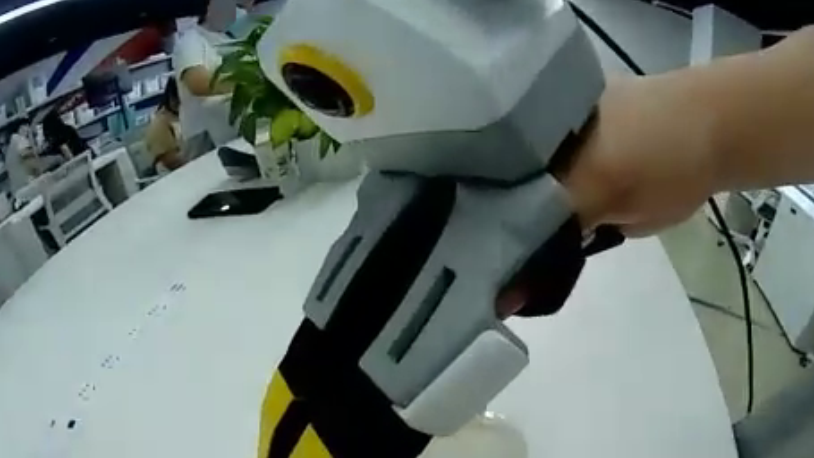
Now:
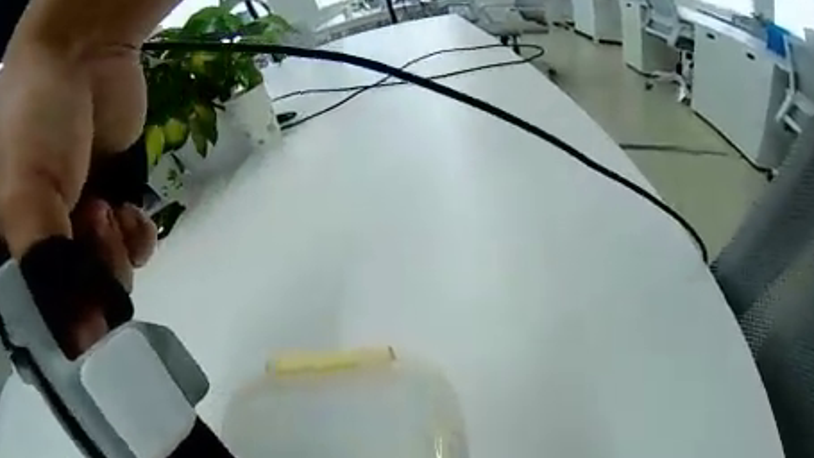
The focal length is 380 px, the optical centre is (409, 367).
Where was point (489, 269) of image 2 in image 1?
[556, 368]
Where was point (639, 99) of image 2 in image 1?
[709, 253]
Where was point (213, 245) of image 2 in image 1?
[306, 245]
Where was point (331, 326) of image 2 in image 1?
hidden
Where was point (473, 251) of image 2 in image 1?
[546, 348]
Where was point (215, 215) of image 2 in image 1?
[314, 218]
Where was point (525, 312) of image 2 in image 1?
[576, 415]
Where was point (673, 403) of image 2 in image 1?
out of view
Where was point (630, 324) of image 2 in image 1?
[657, 453]
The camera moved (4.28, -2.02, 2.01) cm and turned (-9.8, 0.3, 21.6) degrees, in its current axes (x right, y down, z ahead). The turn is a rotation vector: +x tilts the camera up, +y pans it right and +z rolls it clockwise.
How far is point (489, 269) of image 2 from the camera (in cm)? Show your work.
Match in image 1: (556, 368)
Lens distortion: too large to triangulate
Depth by eye ≈ 26.8 cm
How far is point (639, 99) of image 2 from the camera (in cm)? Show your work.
Match in image 1: (709, 253)
Lens distortion: too large to triangulate
Depth by eye ≈ 196.0 cm
